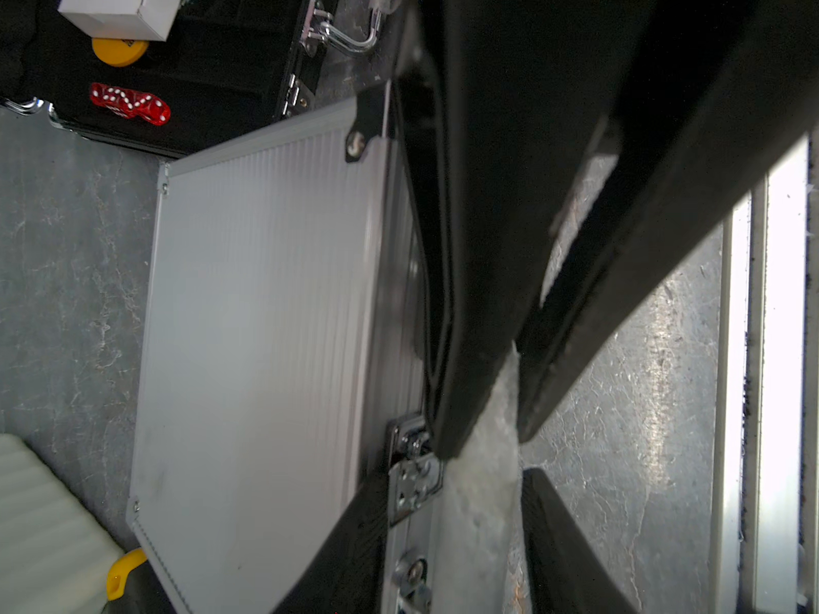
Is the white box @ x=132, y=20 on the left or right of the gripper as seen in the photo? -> That's left.
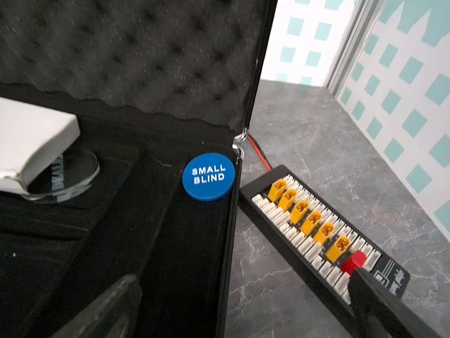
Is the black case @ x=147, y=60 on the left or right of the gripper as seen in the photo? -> That's left.
